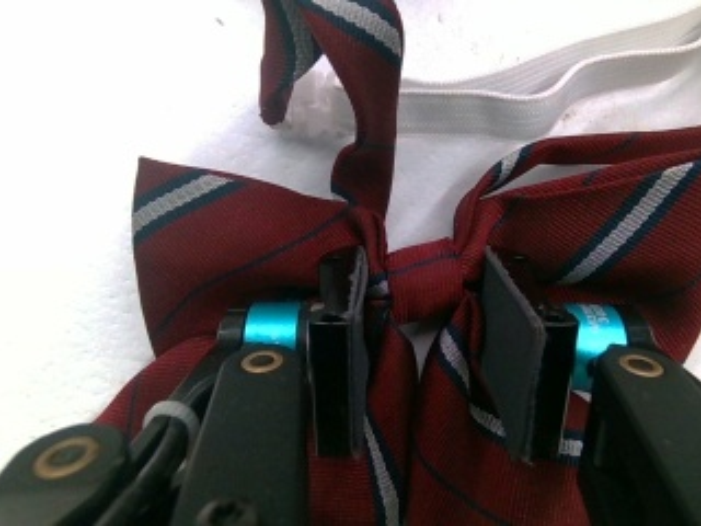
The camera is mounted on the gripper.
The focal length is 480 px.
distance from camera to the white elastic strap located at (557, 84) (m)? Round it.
0.11 meters
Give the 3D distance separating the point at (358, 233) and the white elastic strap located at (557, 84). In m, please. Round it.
0.06 meters
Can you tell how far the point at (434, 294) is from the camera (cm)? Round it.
9 centimeters
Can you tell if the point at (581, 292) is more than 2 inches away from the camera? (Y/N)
Y
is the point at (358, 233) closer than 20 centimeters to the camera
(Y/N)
Y
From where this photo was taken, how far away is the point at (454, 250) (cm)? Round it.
10 centimeters
